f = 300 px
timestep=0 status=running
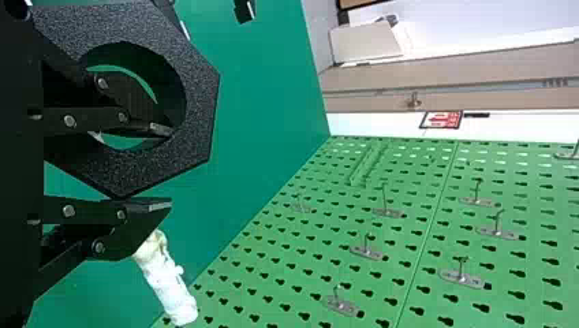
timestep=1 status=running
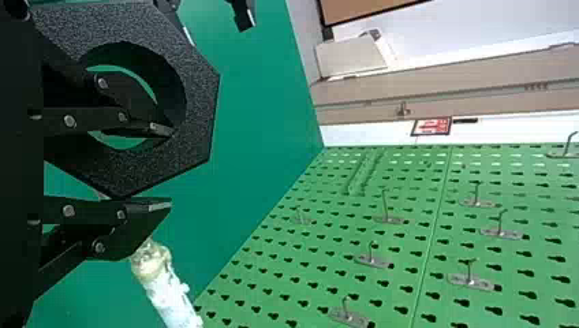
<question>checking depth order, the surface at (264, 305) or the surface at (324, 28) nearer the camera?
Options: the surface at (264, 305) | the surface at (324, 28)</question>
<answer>the surface at (264, 305)</answer>
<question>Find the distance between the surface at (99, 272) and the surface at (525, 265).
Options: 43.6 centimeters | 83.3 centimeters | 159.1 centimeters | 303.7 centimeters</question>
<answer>83.3 centimeters</answer>
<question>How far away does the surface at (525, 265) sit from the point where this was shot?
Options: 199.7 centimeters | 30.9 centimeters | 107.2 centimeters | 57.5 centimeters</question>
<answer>57.5 centimeters</answer>
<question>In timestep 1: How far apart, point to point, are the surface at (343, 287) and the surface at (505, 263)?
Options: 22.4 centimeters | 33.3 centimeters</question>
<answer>33.3 centimeters</answer>
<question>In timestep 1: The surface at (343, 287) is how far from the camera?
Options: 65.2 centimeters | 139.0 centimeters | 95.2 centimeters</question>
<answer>65.2 centimeters</answer>
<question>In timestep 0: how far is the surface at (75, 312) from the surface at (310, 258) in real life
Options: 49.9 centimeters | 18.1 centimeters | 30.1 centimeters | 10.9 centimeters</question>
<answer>49.9 centimeters</answer>
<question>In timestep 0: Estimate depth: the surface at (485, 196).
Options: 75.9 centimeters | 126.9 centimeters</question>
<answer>75.9 centimeters</answer>
